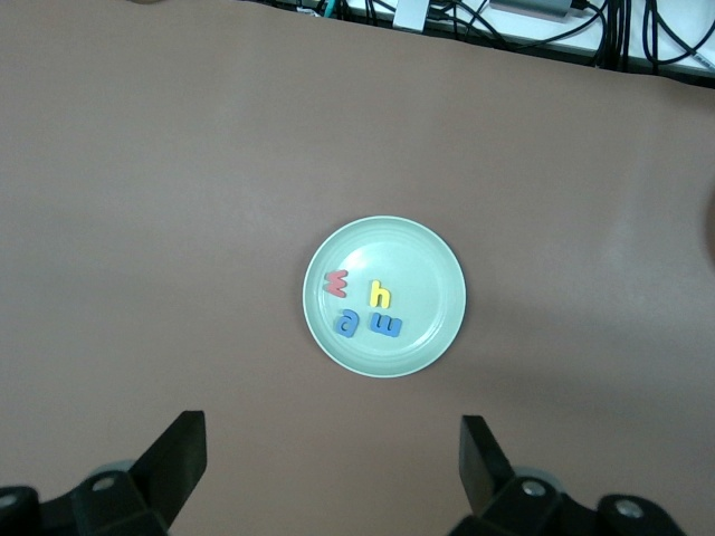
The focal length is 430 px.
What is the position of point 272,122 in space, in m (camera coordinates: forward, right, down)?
(0.559, -0.115, -0.195)

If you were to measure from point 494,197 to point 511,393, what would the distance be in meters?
0.251

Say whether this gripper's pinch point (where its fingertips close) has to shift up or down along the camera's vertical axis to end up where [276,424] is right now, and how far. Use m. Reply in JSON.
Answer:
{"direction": "down", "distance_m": 0.139}

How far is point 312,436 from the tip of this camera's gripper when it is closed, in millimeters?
436

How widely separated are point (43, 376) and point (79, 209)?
23.6 centimetres

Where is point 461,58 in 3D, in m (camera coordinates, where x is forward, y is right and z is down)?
(0.543, 0.127, -0.270)

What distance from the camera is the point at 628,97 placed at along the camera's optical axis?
532 mm

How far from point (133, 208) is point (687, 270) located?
71.5cm

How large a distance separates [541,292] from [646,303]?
0.131 m

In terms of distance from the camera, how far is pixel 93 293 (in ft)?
1.904

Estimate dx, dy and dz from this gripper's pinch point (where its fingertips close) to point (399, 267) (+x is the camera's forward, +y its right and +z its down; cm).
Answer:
(38.5, 5.9, -6.9)

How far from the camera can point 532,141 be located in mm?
540

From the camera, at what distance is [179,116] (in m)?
0.566

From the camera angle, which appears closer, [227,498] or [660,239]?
[660,239]

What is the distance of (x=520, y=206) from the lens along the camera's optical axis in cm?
54.3

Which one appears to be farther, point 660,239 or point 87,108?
point 87,108

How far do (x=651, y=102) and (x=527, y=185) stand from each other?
182 millimetres

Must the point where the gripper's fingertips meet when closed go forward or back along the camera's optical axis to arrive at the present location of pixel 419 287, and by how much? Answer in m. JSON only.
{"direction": "forward", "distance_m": 0.384}

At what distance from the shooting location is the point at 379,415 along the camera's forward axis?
563mm

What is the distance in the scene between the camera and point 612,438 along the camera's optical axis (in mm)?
546

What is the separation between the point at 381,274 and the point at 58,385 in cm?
46.7

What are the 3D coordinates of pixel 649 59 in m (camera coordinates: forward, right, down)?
(0.530, 0.356, -0.263)

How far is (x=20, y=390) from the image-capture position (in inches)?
23.24

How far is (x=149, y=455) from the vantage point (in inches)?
4.67
